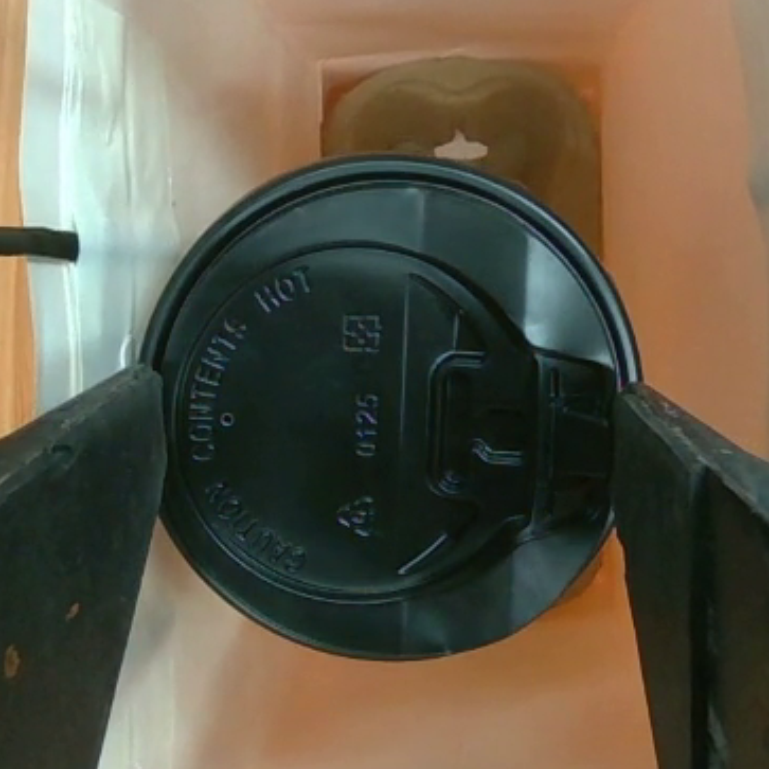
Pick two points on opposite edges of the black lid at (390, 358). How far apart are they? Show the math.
True size ≈ 8.2 cm
Endpoints: (390, 159), (390, 659)
Size in pixels = 659 - 159 = 500 px
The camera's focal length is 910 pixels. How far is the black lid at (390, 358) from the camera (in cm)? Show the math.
Distance = focal length · true size / size in pixels = 910 · 8.2 / 500 = 14.9 cm
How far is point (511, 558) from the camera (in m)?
0.148
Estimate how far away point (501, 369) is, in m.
0.148
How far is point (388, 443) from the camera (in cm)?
14.9
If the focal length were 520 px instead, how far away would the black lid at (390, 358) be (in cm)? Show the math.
Distance = focal length · true size / size in pixels = 520 · 8.2 / 500 = 8.5 cm
